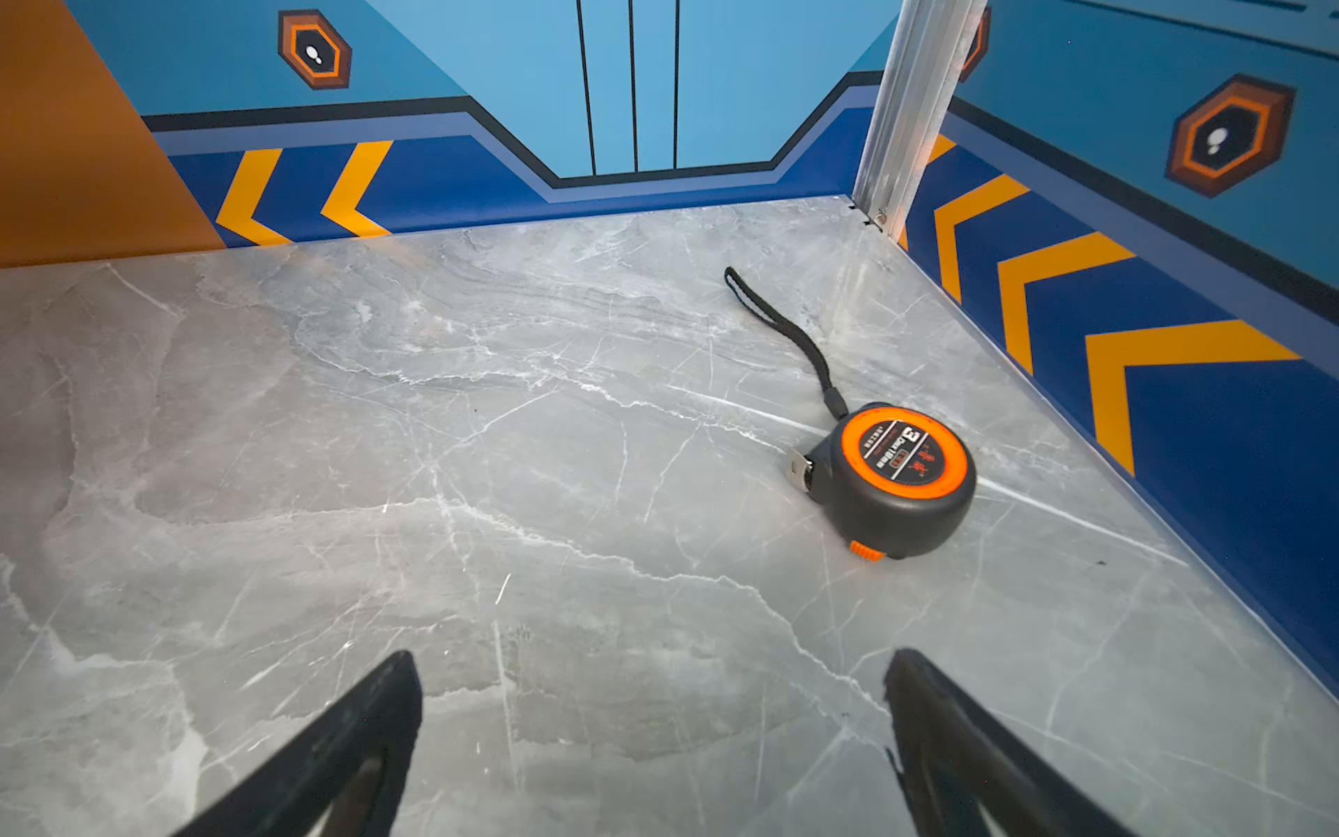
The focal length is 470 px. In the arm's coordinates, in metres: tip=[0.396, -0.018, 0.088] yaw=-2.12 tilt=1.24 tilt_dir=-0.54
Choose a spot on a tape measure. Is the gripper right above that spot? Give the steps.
Tape measure: at (890, 472)
Going straight down, the gripper lands at: (652, 757)
Offset right in the image ≈ 0.091 m
Offset up in the image ≈ 0.077 m
Image right, in the arm's axes = (cos(yaw), sin(yaw)) = (cos(-2.12), sin(-2.12)) = (-0.522, -0.853)
Image up, in the arm's axes = (-sin(yaw), cos(yaw)) = (0.853, -0.522)
Move = offset right · image right + offset up · image up = 0.091 · (-0.522, -0.853) + 0.077 · (0.853, -0.522) = (0.018, -0.118) m
Target = tip + move = (0.396, -0.018) + (0.018, -0.118) = (0.414, -0.136) m
Distance to move = √(0.018² + (-0.118)²) = 0.119 m
Lined up (within 0.02 m)? 0.119 ≥ 0.02, so no
